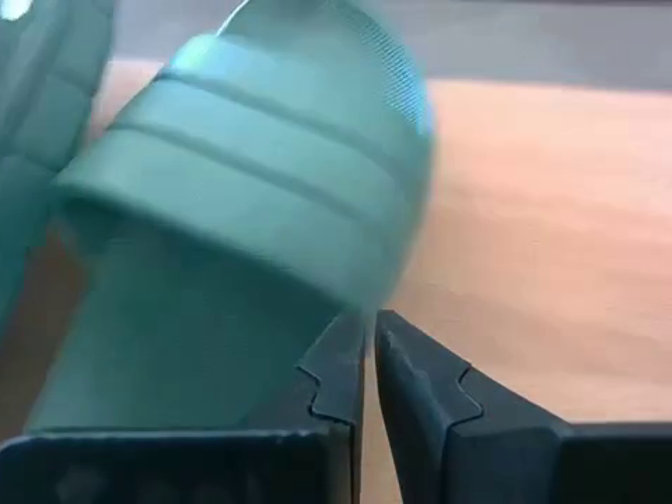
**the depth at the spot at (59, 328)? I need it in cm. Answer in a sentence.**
The spot at (59, 328) sits 17.3 centimetres from the camera.

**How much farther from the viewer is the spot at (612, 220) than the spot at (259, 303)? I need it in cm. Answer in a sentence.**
The distance from the camera to the spot at (612, 220) minus the distance to the spot at (259, 303) comes out to 3.2 centimetres.

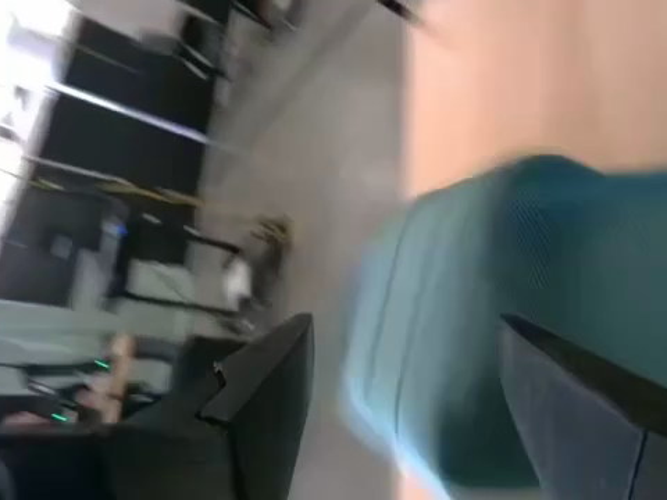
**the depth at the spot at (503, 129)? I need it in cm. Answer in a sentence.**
The spot at (503, 129) sits 28.9 centimetres from the camera.

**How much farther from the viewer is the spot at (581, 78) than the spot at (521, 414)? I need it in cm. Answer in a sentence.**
The distance from the camera to the spot at (581, 78) minus the distance to the spot at (521, 414) comes out to 15.5 centimetres.

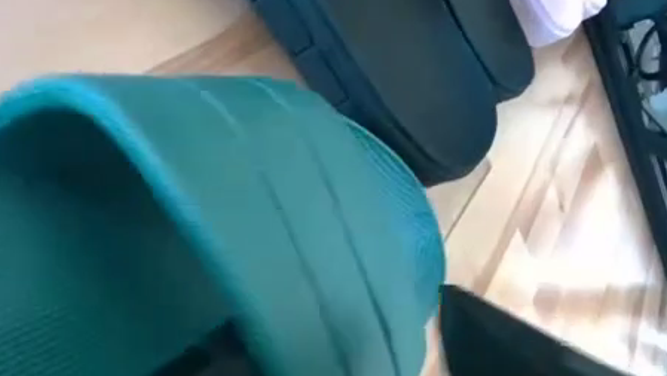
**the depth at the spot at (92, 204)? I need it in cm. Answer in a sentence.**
The spot at (92, 204) sits 12.1 centimetres from the camera.

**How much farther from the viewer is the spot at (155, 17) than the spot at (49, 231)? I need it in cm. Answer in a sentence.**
The distance from the camera to the spot at (155, 17) minus the distance to the spot at (49, 231) comes out to 4.4 centimetres.

